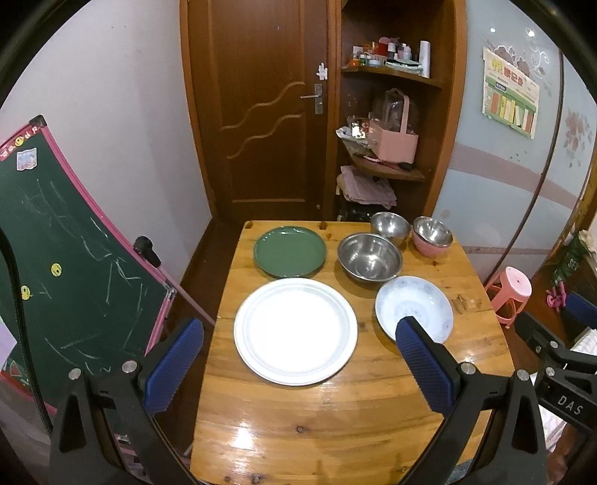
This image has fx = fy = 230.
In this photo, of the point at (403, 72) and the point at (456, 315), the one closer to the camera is the point at (456, 315).
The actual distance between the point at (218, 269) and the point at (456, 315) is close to 1341 mm.
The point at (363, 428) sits 281 mm from the camera.
